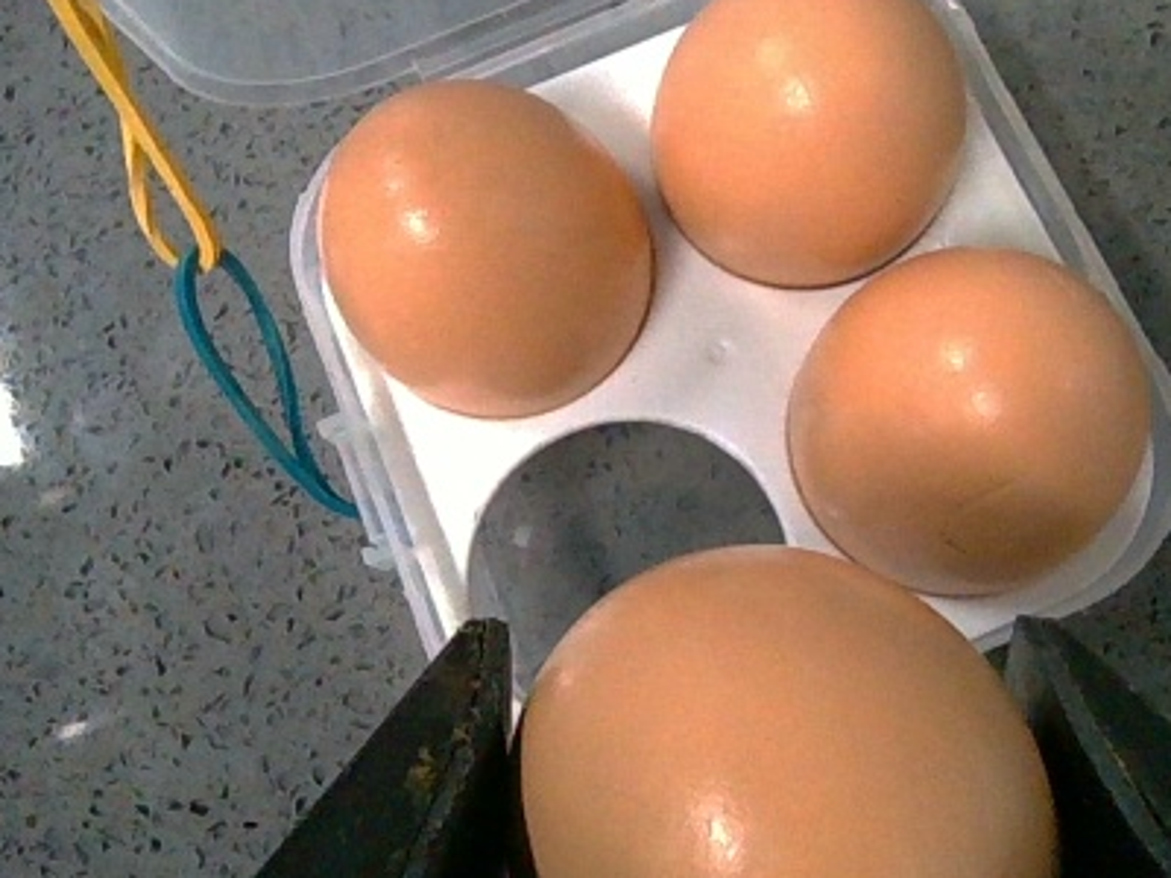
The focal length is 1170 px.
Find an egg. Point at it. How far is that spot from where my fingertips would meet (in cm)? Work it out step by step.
Where the fingertips would meet: at (731, 662), depth ≈ 10.0 cm
Egg: at (786, 867), depth ≈ 7.5 cm
Forward = object depth - fingertip depth = 7.5 - 10.0 = -2.5 cm
Right of the fingertips ≈ 0.2 cm
Down from the fingertips ≈ 0.8 cm
Total distance = sqrt(forward^2 + right^2 + down^2) = sqrt((-2.5)^2 + 0.2^2 + 0.8^2) = 2.6 cm
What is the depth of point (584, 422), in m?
0.155
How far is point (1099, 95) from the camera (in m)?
0.195
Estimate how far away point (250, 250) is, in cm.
19.6
